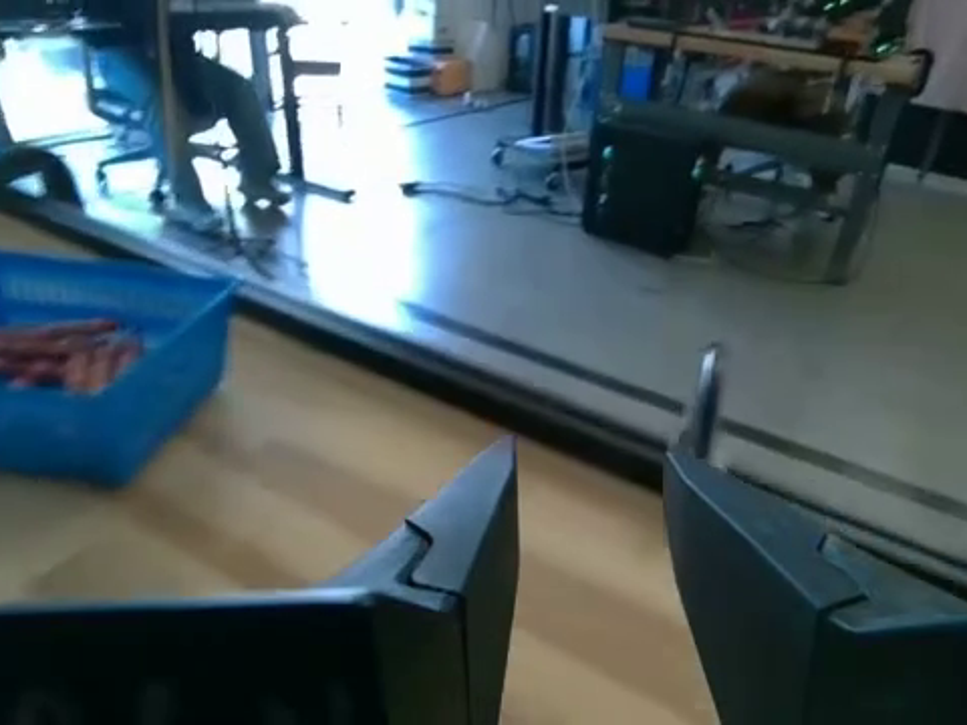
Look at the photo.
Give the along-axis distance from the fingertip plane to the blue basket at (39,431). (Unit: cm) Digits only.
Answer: 13.8
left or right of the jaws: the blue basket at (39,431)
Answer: left
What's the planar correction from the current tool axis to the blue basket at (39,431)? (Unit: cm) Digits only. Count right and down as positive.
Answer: -21.5, 6.2
